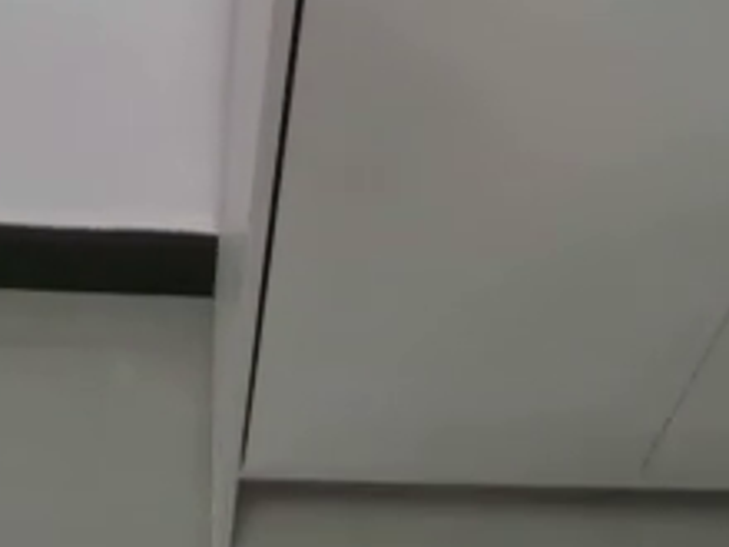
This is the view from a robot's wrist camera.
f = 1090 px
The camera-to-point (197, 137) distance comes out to 0.81 m.
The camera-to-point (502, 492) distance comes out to 0.84 m.
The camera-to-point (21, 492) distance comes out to 0.78 m.
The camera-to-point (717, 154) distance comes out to 0.51 m.
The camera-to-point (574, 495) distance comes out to 0.86 m.
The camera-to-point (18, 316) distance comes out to 0.87 m.
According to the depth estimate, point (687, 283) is 0.58 m from the camera.
